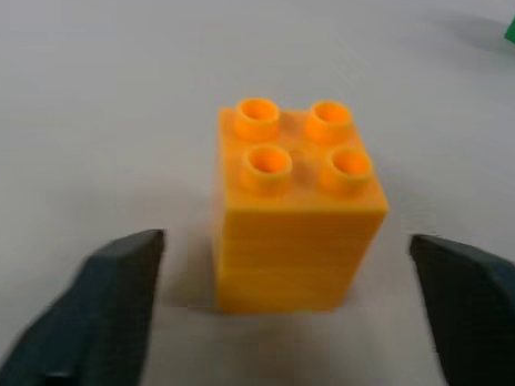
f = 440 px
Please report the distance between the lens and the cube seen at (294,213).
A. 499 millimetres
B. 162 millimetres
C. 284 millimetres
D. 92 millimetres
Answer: D
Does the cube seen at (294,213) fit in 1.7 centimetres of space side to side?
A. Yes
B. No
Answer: B
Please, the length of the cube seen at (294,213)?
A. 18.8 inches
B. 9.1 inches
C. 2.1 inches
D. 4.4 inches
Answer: C
